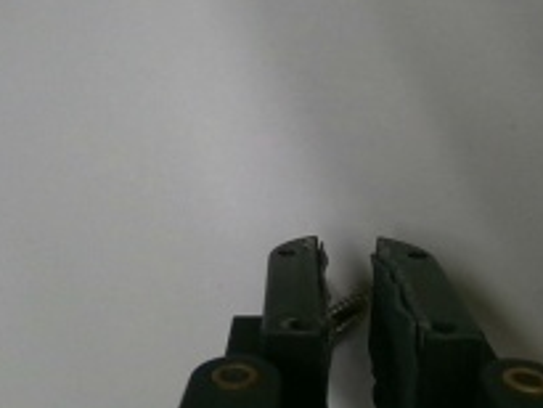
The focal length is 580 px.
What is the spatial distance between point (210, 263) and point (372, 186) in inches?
1.47

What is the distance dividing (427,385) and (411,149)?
62 mm

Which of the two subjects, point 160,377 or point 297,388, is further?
point 160,377

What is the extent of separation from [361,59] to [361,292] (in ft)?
0.168

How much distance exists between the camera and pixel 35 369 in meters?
0.123

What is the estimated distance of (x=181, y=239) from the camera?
124 millimetres

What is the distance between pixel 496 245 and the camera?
112 millimetres

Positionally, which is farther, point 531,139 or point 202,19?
point 202,19

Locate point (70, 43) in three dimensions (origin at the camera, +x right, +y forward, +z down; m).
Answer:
(-0.048, 0.141, -0.038)

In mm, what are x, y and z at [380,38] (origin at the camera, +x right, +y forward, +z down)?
(24, 127, -36)

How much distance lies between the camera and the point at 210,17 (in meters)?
0.136

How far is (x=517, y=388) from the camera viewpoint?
62 millimetres

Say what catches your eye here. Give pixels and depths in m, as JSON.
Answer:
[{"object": "small metal screw", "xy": [350, 308], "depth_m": 0.107}]

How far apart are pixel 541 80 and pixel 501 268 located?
40 millimetres

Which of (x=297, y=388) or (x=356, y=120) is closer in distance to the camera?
(x=297, y=388)

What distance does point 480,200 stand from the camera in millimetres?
115

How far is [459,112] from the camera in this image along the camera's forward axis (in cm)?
12.0

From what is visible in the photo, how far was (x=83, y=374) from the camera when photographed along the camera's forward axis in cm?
12.1
